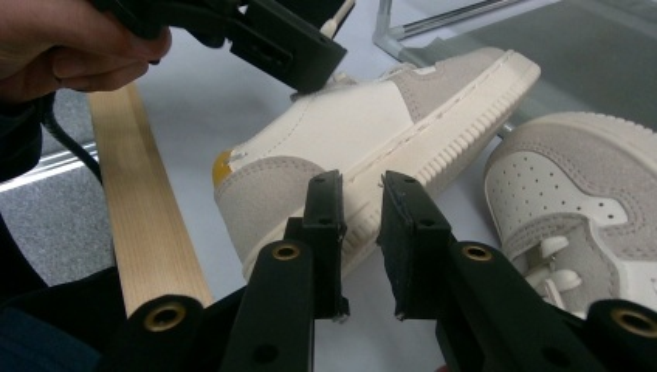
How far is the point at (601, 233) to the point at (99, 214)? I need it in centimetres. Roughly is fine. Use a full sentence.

The straight-line distance between the point at (601, 233) and the point at (99, 214) is 114 cm.

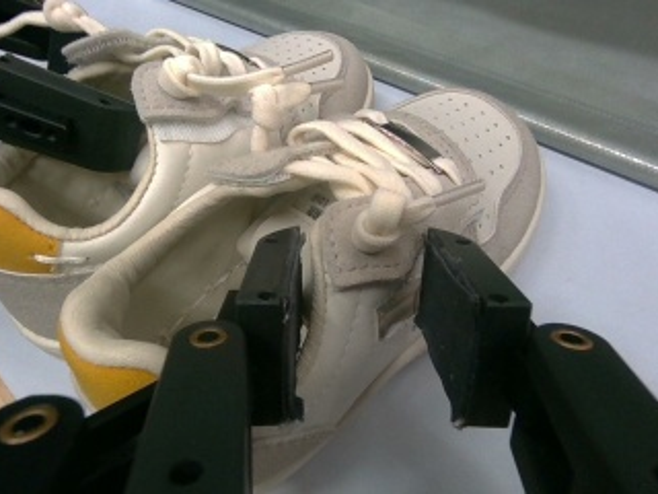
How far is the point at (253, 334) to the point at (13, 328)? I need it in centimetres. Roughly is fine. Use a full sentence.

The straight-line distance between the point at (253, 334) and the point at (13, 328) is 14 cm.

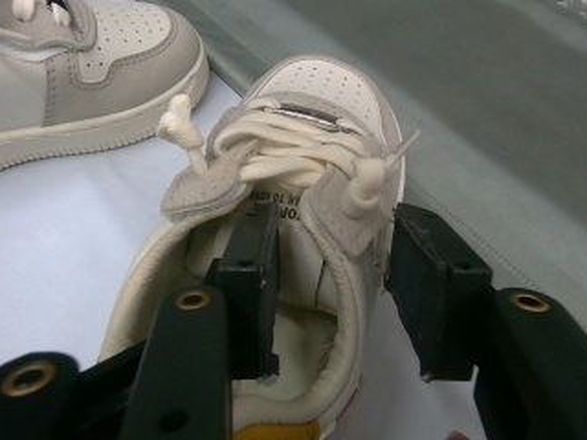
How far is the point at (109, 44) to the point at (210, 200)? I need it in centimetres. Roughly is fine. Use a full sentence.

The straight-line distance between the point at (109, 44) and the point at (210, 200) is 11 cm.

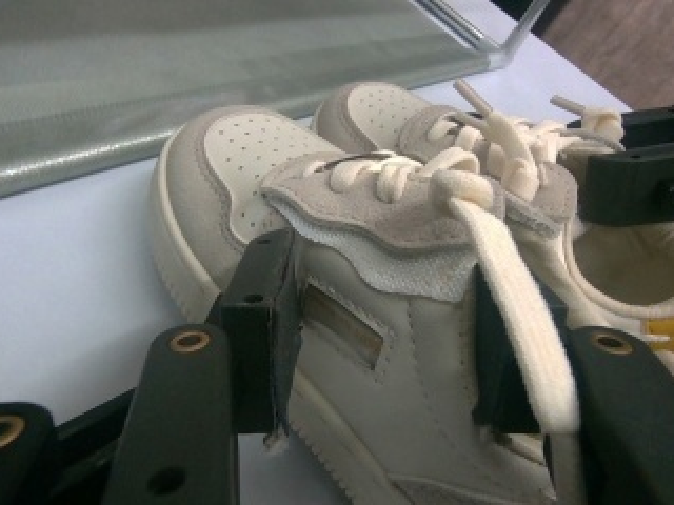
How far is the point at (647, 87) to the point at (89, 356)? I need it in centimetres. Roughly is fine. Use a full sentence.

The straight-line distance between the point at (647, 87) and the point at (89, 356) is 130 cm.

